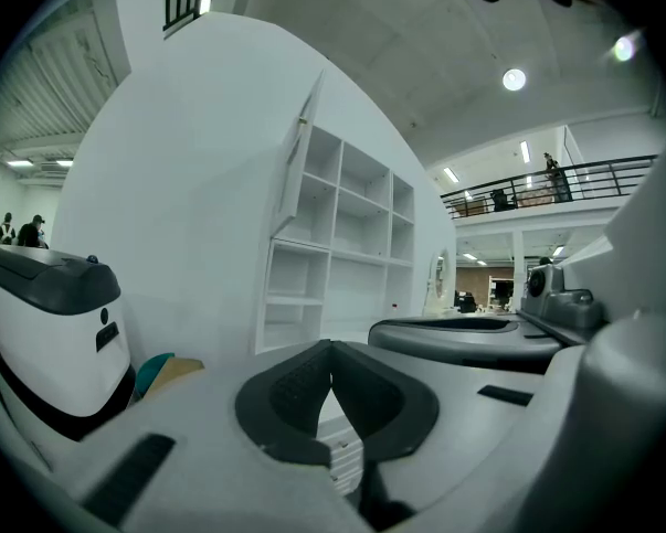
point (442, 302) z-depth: 188.2 cm
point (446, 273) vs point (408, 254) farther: point (446, 273)
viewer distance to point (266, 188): 82.2 cm
